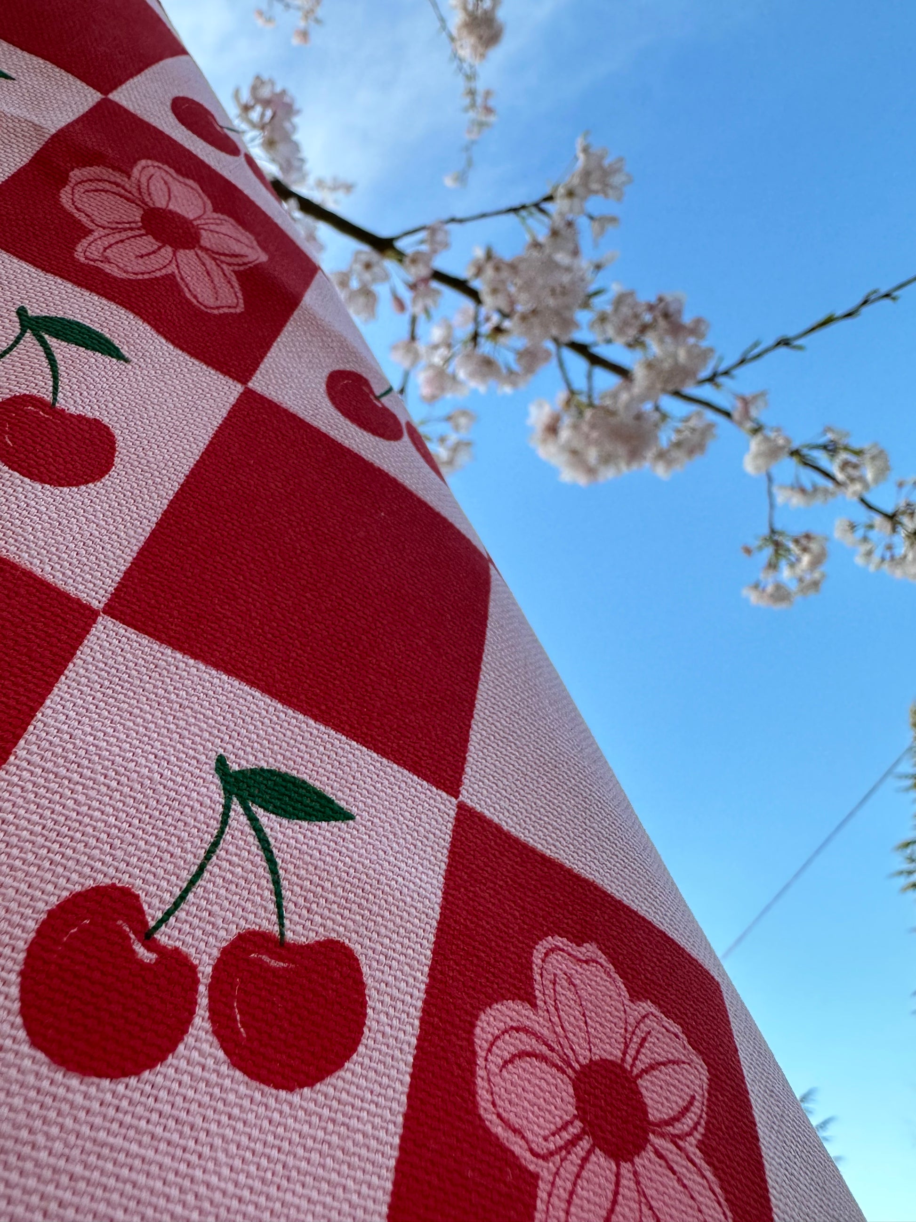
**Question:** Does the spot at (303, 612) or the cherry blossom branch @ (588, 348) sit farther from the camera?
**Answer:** cherry blossom branch @ (588, 348)

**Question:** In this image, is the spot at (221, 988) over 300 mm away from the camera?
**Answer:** No

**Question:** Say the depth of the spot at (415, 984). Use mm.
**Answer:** 227

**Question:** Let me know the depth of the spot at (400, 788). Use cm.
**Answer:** 26

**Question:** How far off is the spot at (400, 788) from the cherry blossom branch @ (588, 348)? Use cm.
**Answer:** 79

